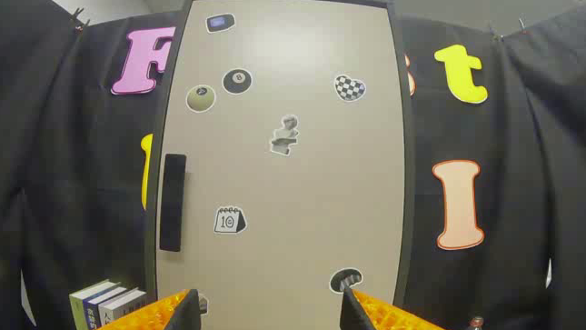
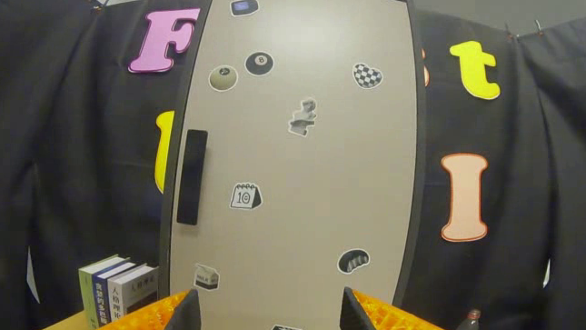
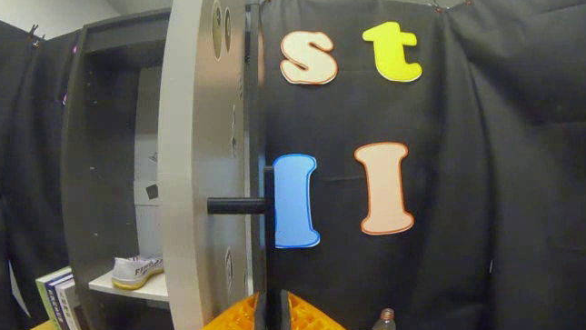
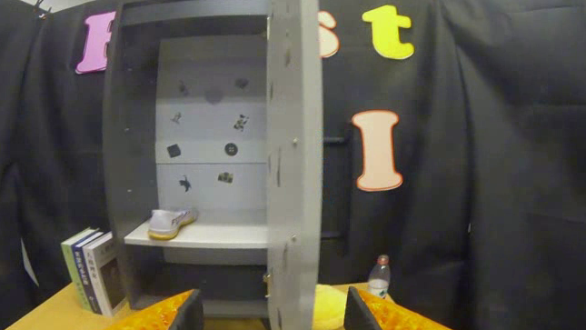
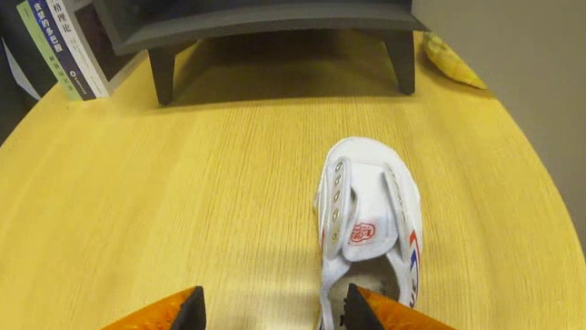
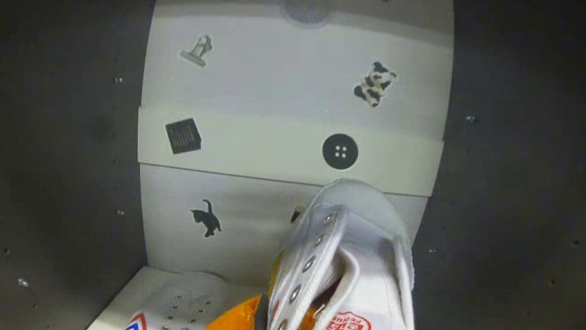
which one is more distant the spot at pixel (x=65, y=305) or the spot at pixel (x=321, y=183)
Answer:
The spot at pixel (x=321, y=183).
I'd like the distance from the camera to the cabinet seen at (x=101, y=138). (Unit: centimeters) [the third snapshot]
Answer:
58.8 centimeters.
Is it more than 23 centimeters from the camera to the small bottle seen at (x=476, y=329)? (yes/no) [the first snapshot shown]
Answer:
Yes.
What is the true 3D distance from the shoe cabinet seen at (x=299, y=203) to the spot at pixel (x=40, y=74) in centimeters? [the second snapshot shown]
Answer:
107.5 centimeters.
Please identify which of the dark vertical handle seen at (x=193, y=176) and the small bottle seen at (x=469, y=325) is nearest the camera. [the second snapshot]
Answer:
The dark vertical handle.
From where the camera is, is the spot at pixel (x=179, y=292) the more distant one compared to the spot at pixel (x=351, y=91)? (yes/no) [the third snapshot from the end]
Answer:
No.
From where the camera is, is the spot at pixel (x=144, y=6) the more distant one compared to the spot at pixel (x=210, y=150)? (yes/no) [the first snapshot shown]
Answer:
Yes.
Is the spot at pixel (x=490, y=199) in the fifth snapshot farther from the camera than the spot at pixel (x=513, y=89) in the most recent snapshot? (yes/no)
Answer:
Yes.
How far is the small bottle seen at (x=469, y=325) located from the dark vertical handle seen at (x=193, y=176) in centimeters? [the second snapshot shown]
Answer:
74.8 centimeters.
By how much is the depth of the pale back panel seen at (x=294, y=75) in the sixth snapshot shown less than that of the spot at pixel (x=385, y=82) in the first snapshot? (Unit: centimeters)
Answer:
11.7 centimeters.
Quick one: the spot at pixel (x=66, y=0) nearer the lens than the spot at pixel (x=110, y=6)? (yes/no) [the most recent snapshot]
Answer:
Yes.
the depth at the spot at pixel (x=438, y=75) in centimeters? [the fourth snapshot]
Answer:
97.8 centimeters.
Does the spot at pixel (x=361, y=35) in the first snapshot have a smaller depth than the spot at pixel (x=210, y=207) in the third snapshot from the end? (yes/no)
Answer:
Yes.
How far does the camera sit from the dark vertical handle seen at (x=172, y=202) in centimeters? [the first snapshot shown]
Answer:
39.0 centimeters.
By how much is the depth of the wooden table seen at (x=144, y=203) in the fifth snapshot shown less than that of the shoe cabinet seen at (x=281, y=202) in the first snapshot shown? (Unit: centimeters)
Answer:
11.3 centimeters.
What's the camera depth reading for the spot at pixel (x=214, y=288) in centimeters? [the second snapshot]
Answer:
40.9 centimeters.
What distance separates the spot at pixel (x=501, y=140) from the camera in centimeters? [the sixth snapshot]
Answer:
20.4 centimeters.
